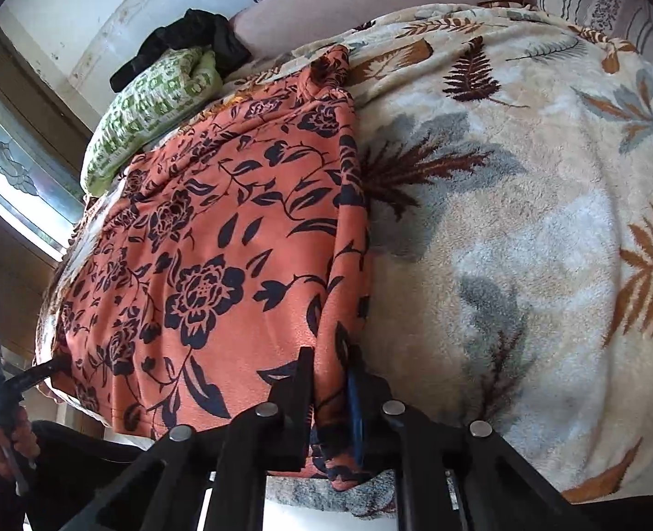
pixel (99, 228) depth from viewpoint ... 49 cm
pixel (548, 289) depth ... 10 cm
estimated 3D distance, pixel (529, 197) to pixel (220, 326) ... 20 cm
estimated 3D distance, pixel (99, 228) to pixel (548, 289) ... 74 cm
